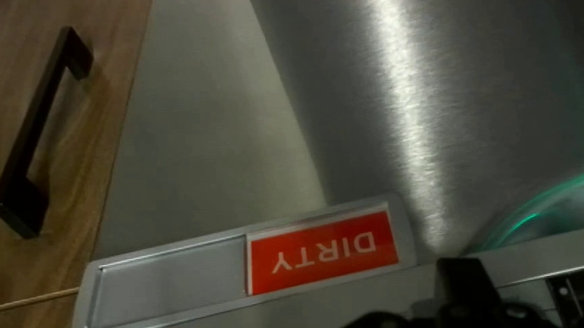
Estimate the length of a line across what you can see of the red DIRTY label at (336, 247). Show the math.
Physical span: about 7.6 cm
Opposite edges: (248, 267), (392, 235)
Span in the image = sqrt((392 - 248)^2 + (267 - 235)^2) = 148 px
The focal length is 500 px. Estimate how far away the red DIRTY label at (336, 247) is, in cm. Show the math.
Distance = focal length * physical span / span in the image = 500 * 7.6 / 148 = 25.7 cm
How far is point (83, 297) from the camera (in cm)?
25.6
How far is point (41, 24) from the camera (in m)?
0.532
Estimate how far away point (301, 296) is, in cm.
23.6
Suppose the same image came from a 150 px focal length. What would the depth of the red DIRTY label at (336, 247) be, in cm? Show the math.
Distance = focal length * physical span / span in the image = 150 * 7.6 / 148 = 7.7 cm
